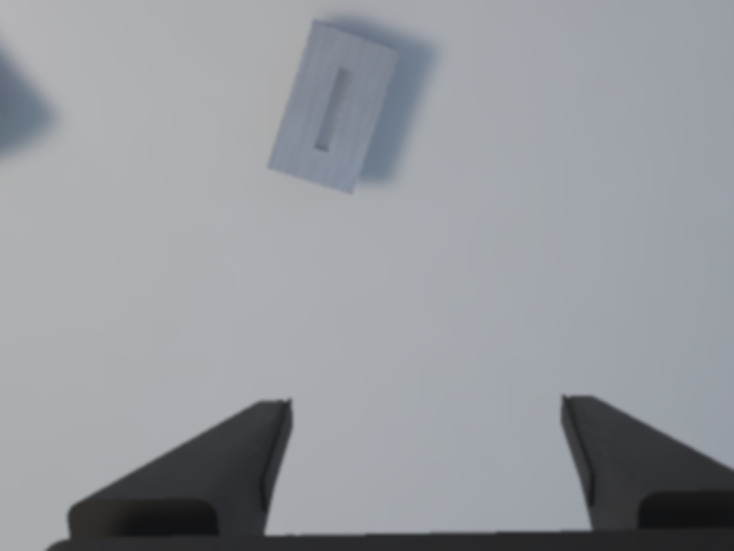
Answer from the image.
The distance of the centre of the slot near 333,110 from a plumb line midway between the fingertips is 28mm.
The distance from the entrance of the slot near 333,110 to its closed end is 5mm.
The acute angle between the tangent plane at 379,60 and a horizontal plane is 0 degrees.
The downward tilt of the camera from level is 71 degrees.
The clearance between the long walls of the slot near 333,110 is 7mm.
